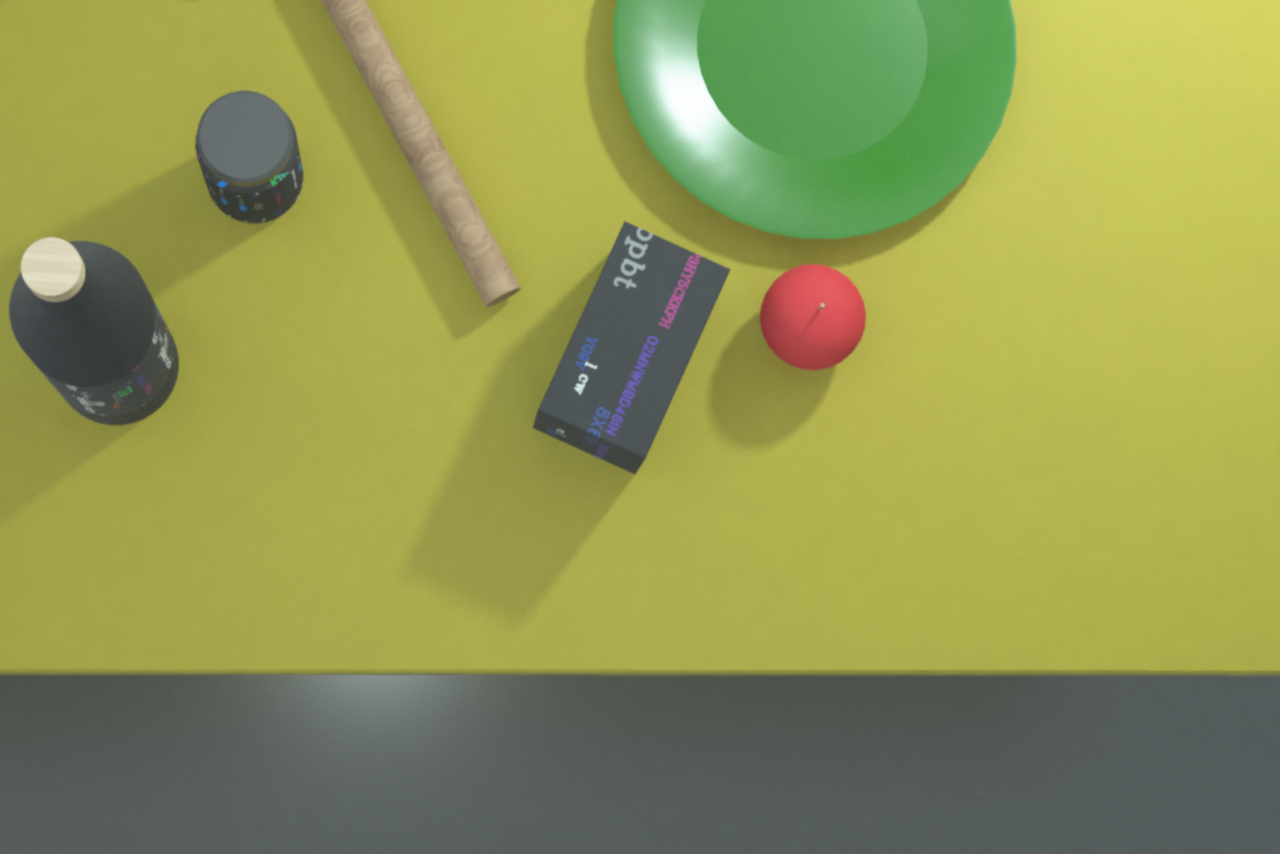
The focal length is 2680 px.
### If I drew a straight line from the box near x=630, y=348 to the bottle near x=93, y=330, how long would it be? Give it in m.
0.33

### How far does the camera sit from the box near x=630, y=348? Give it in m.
1.60

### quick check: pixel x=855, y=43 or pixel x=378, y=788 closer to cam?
pixel x=855, y=43

